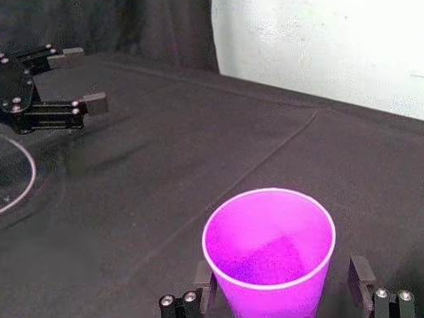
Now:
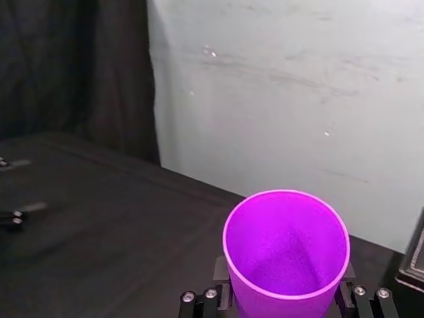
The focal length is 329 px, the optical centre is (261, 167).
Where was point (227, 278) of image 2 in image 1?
on the gripper
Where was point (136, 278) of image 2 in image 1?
[219, 185]
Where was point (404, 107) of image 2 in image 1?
out of view
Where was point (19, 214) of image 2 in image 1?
[77, 104]
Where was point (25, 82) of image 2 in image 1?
out of view
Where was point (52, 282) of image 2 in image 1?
[123, 190]
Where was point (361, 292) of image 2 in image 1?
on the gripper
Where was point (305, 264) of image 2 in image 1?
moved
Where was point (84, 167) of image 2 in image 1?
[143, 80]
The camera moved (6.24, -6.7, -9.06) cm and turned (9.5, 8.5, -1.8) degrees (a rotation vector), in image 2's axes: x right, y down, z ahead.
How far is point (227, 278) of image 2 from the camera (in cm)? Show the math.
In image 1: it moves with the camera, so can't triangulate
Estimated depth ≈ 16.1 cm
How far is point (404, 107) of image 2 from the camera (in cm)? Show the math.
In image 1: out of view, so can't triangulate
Estimated depth ≈ 61.4 cm
